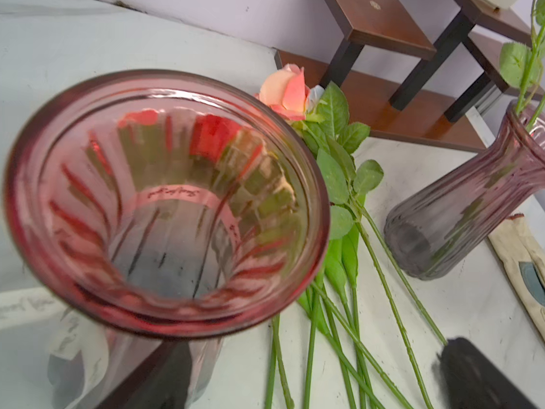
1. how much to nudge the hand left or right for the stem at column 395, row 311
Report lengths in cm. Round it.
8cm right
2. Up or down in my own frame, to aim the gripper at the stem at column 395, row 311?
down
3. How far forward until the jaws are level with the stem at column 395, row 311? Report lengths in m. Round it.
approximately 0.21m
